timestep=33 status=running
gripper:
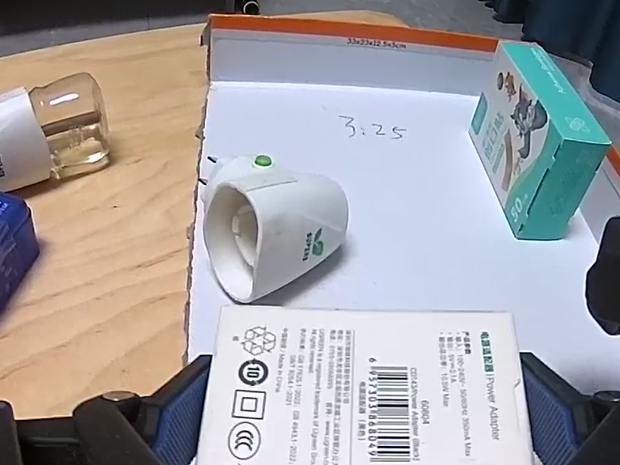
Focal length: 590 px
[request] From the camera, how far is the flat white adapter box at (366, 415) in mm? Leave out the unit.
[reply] 115
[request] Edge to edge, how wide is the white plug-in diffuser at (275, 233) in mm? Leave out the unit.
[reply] 62
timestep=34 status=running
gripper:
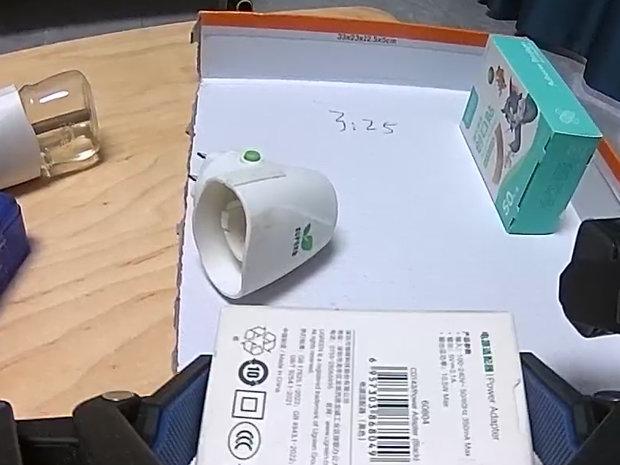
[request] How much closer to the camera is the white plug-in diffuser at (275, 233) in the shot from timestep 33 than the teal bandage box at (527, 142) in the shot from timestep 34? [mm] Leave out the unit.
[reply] 60
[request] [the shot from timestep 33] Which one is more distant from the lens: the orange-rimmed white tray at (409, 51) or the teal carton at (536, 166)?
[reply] orange-rimmed white tray
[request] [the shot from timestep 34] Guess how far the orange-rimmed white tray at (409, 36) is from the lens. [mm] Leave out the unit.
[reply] 368
